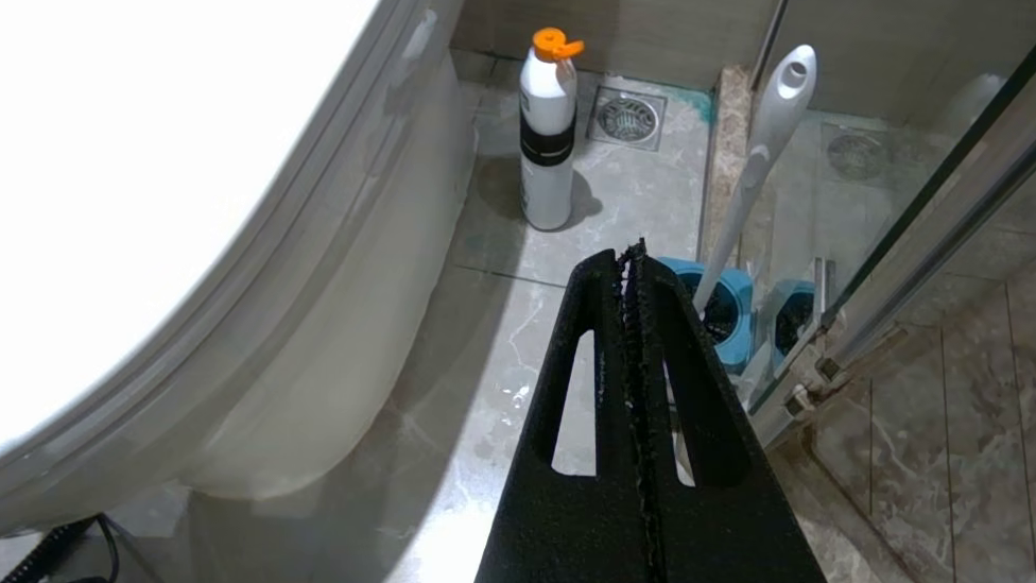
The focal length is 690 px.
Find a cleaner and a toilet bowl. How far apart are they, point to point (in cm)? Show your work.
Cleaner: at (548, 82), depth ≈ 64.7 cm
Toilet bowl: at (171, 122), depth ≈ 35.0 cm
Difference in the image plane ≈ 22.5 cm
Depth difference = 64.7 - 35.0 = 29.7 cm
Straight-line distance = √(difference in the image plane² + depth difference²) = √(22.5² + 29.7²) = 37.3 cm
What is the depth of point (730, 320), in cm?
60.2
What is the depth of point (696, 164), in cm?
90.5
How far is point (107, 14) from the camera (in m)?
0.383
